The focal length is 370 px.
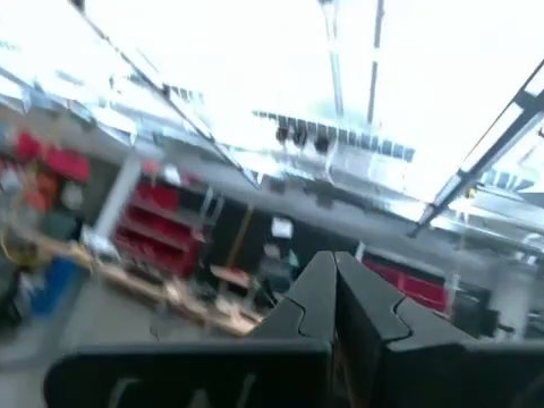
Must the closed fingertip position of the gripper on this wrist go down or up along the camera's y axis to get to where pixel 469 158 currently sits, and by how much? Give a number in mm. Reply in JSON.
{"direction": "up", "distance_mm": 377}

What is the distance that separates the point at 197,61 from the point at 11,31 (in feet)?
8.018

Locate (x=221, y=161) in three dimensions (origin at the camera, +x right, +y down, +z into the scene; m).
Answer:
(-0.770, -0.657, 5.776)

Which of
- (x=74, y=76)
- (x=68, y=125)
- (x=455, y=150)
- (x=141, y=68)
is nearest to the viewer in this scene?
(x=455, y=150)

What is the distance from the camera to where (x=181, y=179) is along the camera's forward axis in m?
5.761

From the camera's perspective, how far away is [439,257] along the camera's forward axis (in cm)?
486.4

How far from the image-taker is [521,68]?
2464 millimetres

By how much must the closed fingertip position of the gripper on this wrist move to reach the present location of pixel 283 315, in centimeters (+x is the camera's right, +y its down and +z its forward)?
(-1.7, 0.0, -4.1)

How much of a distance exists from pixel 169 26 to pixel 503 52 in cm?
301.6

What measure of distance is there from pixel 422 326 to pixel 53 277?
3.737 m

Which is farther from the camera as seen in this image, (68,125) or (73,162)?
(68,125)

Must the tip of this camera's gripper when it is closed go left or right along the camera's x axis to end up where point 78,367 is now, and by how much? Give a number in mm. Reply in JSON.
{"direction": "left", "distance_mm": 37}

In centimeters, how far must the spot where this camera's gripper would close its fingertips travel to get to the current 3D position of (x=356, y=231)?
526.8

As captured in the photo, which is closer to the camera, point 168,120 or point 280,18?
point 280,18

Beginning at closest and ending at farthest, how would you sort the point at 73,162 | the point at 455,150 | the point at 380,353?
the point at 380,353 → the point at 73,162 → the point at 455,150

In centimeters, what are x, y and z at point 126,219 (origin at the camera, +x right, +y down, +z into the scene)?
(-215.3, 22.9, 562.5)

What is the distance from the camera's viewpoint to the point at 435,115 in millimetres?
3317

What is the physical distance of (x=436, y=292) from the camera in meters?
4.596

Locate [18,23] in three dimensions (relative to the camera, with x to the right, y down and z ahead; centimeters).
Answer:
(-292.4, -209.4, 447.6)

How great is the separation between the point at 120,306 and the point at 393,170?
3528 mm

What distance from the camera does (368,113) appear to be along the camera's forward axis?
371.3cm

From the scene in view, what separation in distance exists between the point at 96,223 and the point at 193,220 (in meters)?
1.391

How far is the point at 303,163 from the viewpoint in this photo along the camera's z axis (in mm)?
5009

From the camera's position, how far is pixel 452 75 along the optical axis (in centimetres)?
281.7

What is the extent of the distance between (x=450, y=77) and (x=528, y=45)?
24.26 inches

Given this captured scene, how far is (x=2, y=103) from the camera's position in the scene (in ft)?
16.922

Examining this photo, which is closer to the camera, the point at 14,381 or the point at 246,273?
the point at 14,381
